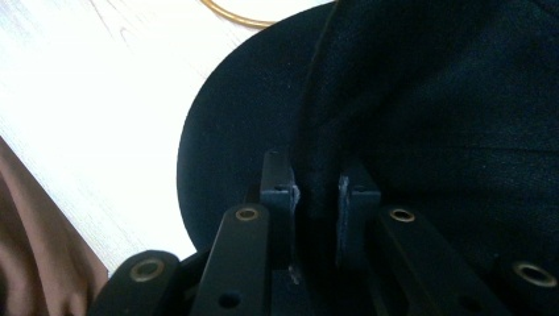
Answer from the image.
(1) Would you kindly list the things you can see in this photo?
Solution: I can see a dark cap-like item, black gripper jaws, some brown material, a thin yellowish cord and a pale surface.
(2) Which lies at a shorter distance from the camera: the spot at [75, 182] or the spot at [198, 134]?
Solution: The spot at [198, 134].
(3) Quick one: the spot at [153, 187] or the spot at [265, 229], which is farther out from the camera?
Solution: The spot at [153, 187].
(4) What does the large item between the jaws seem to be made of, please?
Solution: It seems to be made of woven fabric.
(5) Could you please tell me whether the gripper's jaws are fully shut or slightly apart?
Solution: Slightly apart
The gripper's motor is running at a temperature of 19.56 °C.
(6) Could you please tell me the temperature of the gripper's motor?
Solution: The gripper's motor is at 19.56 °C.
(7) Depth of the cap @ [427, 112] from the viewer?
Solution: 12.0 centimetres.
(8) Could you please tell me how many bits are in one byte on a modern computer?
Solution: Eight bits
